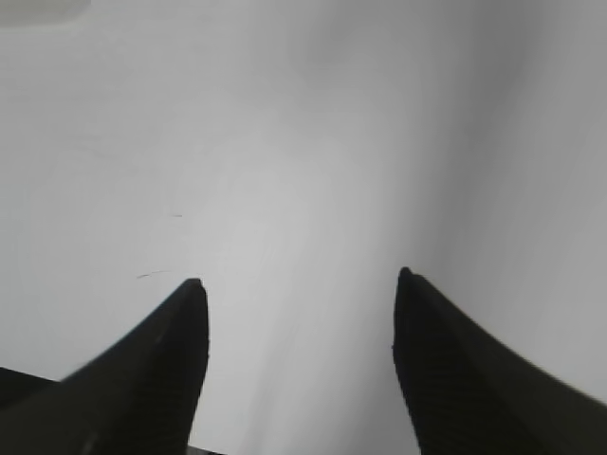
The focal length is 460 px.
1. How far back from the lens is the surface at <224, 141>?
27.3 centimeters
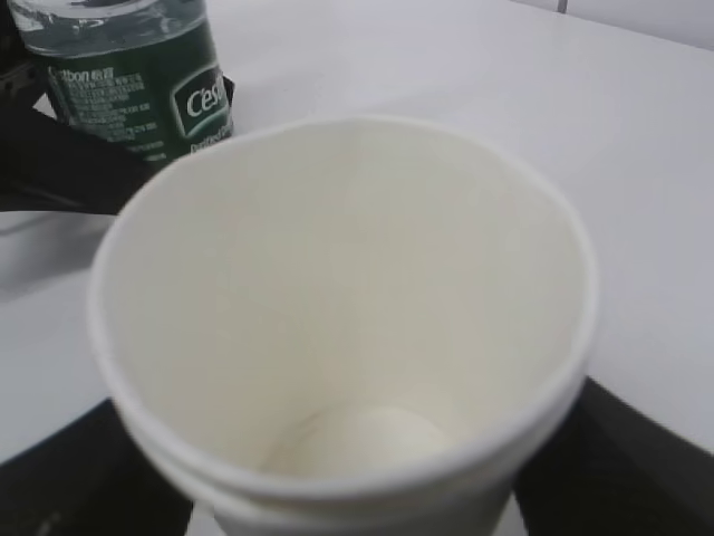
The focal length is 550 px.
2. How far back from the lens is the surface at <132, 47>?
20.1 centimeters
